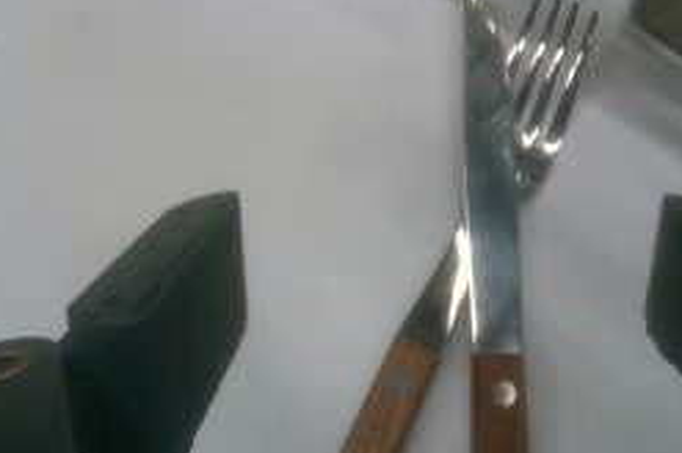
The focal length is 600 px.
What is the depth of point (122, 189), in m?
0.20
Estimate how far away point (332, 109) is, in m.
0.19
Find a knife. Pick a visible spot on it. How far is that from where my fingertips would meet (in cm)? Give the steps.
Where the fingertips would meet: pixel (438, 223), depth ~ 11.2 cm
Knife: pixel (501, 437), depth ~ 14.3 cm
Forward = object depth - fingertip depth = 14.3 - 11.2 = 3.1 cm
Right of the fingertips ~ 1.8 cm
Down from the fingertips ~ 5.3 cm
Straight-line distance = sqrt(forward**2 + right**2 + down**2) = sqrt(3.1**2 + 1.8**2 + 5.3**2) = 6.4 cm
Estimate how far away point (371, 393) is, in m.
0.15
